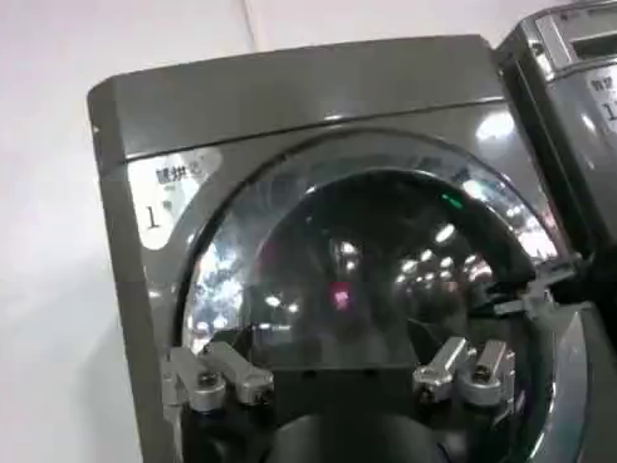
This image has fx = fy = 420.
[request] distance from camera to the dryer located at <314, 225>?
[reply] About 53.9cm.
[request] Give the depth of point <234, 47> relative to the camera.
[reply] About 128.8cm.
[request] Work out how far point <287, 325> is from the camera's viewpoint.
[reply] About 50.7cm.
